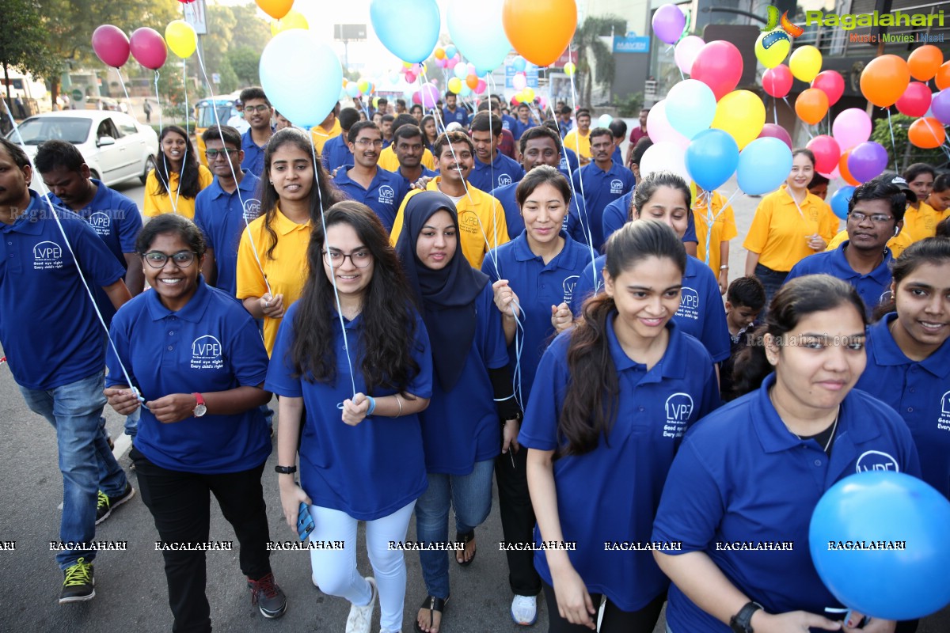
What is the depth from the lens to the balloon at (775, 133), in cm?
505.5
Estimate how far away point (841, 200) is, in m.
4.695
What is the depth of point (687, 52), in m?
5.086
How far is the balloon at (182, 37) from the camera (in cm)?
482.0
